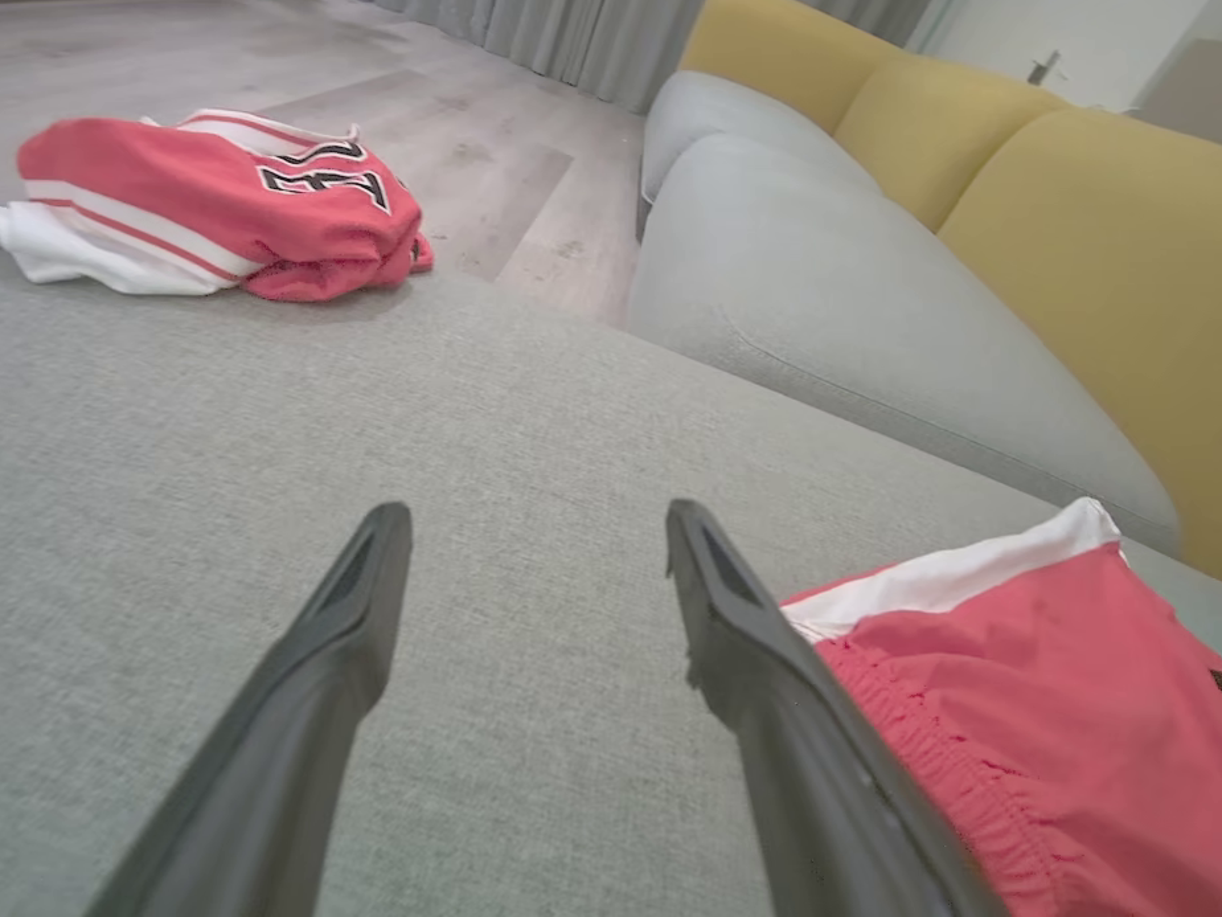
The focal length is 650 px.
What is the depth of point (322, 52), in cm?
220.8
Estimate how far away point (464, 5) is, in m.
3.21
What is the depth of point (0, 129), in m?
1.12
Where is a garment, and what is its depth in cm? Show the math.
Pixel: (209, 204)
Edge pixels: (27, 195), (420, 212)
Size in pixels = √((420 - 27)² + (212 - 195)²) = 393 px
True size ≈ 18.8 cm
Depth = focal length · true size / size in pixels = 650 · 18.8 / 393 = 31.1 cm
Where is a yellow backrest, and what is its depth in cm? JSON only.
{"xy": [1179, 257], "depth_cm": 82.7}
